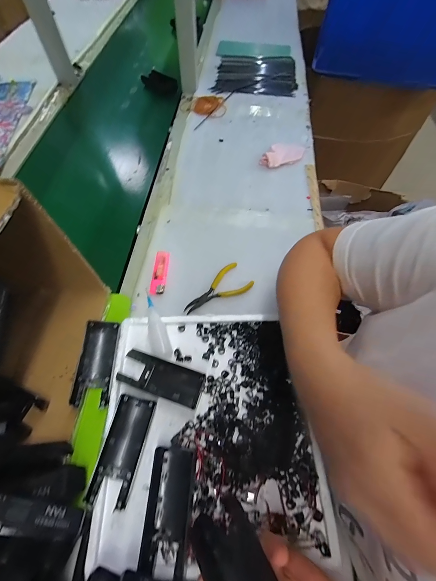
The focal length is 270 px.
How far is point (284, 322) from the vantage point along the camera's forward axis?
0.27 metres

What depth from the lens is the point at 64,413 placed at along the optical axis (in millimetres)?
337

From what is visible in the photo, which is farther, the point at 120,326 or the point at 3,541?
the point at 120,326

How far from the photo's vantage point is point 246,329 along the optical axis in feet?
1.24

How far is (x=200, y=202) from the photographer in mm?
522

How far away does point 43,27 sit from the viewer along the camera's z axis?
612mm

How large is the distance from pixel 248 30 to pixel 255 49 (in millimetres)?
424

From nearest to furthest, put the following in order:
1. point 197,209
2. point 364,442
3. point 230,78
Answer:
point 364,442
point 197,209
point 230,78

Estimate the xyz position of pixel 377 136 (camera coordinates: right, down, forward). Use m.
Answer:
(0.640, -0.619, 1.066)

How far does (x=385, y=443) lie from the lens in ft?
0.48

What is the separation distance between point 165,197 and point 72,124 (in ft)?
2.00

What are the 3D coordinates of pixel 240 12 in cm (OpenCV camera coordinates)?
(8.8, -107.4, 102.5)

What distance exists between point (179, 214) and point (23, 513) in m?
0.45

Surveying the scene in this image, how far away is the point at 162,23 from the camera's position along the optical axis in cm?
123.4

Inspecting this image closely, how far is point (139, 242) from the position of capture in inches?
18.77

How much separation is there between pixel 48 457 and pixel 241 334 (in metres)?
0.26

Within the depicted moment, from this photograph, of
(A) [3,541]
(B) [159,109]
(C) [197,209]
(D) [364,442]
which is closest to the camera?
(D) [364,442]

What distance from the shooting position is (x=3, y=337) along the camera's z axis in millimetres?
347

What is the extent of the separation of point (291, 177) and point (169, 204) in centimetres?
26.2

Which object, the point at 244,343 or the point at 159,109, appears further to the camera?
the point at 159,109

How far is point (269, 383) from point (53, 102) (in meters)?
0.86

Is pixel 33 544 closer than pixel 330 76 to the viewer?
Yes

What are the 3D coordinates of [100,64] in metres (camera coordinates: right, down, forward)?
(-0.364, -0.697, 0.819)
